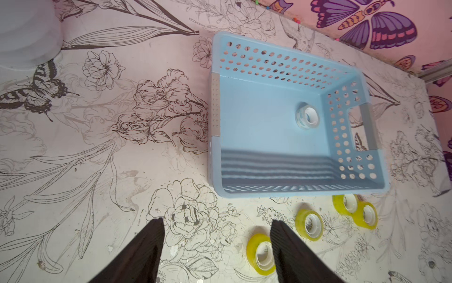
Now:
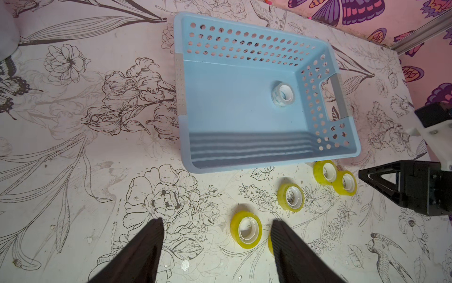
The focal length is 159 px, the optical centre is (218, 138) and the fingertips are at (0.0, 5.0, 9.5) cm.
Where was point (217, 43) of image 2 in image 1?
[249, 62]
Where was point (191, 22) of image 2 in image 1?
[228, 42]
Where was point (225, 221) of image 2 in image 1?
[241, 242]
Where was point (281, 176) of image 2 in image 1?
[300, 201]
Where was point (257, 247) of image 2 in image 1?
[272, 274]
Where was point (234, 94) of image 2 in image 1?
[259, 113]
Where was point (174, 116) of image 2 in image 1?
[199, 130]
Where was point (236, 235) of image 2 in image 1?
[252, 259]
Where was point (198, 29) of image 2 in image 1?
[234, 48]
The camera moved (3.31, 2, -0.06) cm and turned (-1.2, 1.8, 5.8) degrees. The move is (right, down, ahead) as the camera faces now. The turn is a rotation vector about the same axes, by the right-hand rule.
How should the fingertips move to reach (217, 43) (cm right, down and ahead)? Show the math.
Same point in image 1: (249, 62)
Lens distortion: small
With the camera's turn undone = (249, 62) rotated by (1.2, -1.8, -5.8) degrees = (236, 56)
Shift in x = 236 - 217 = 19 px
Pixels from centre = 236 - 218 = 18 px
Depth = (focal length * move right - pixels from centre * move ahead) / shift = (159 * 3.31 - 18 * (-0.06)) / 19 = (526.29 - (-1.08)) / 19 = 527.37 / 19 = 27.8 cm
Right of the camera ~ -0.1 cm
Down from the camera ~ -15.7 cm
Offset = (right, down, depth) - fingertips = (-0.1, -15.7, 27.8) - (0.0, 5.0, 9.5) = (-0.1, -20.7, 18.3) cm
Between the fingers? no
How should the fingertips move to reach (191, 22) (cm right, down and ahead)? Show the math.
Same point in image 1: (228, 42)
Lens distortion: small
With the camera's turn undone = (228, 42) rotated by (1.2, -1.8, -5.8) degrees = (213, 37)
Shift in x = 213 - 191 = 22 px
Pixels from centre = 213 - 218 = -5 px
Depth = (focal length * move right - pixels from centre * move ahead) / shift = (159 * 3.31 - (-5) * (-0.06)) / 22 = (526.29 - 0.3) / 22 = 525.99 / 22 = 23.9 cm
Right of the camera ~ -4.0 cm
Down from the camera ~ -16.3 cm
Offset = (right, down, depth) - fingertips = (-4.0, -16.3, 23.9) - (0.0, 5.0, 9.5) = (-4.0, -21.3, 14.4) cm
Between the fingers? no
